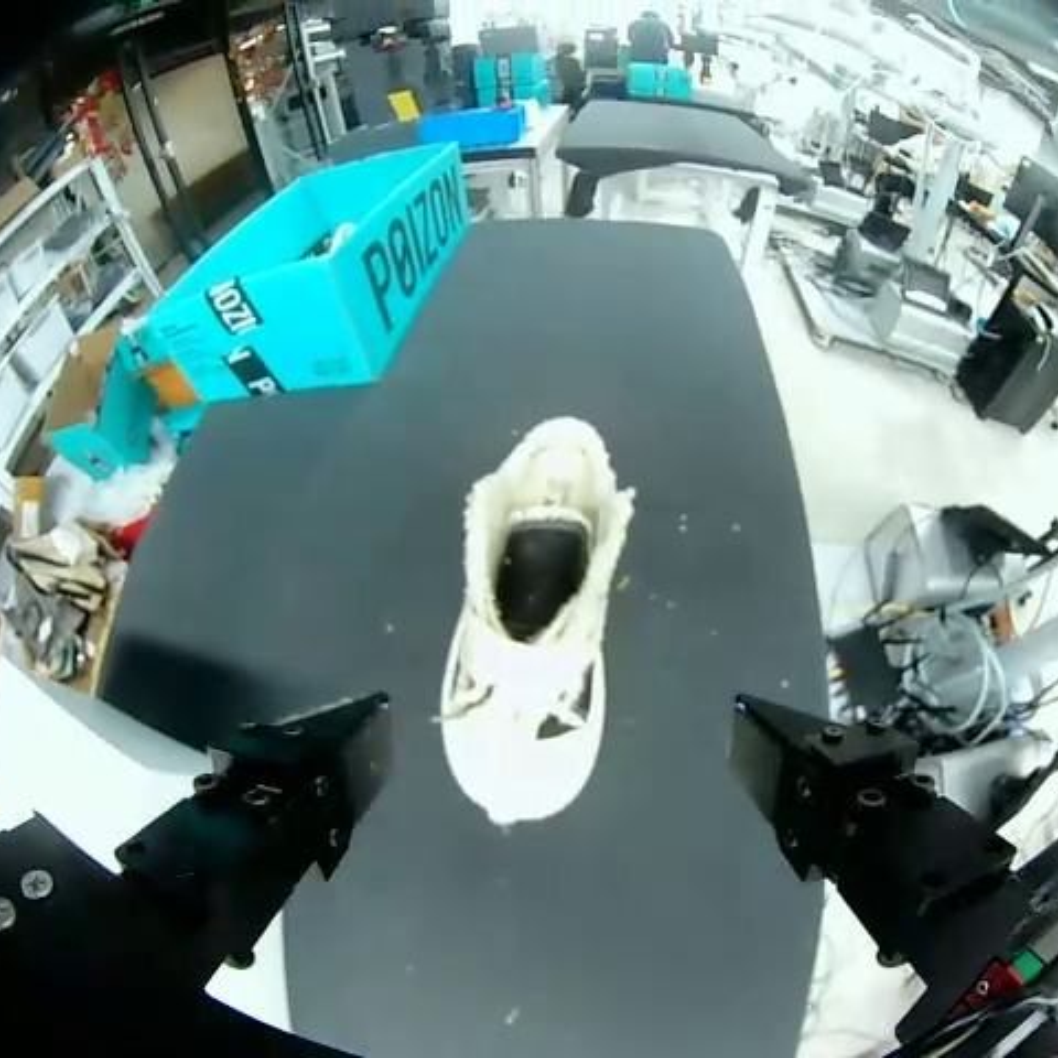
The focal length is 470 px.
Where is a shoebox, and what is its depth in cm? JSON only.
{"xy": [309, 296], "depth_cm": 33.3}
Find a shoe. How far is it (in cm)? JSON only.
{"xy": [549, 516], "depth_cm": 27.3}
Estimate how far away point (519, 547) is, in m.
0.267
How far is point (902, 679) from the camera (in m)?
0.842
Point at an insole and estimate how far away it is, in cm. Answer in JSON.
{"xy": [543, 563], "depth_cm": 26.3}
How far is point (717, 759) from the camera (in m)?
0.273
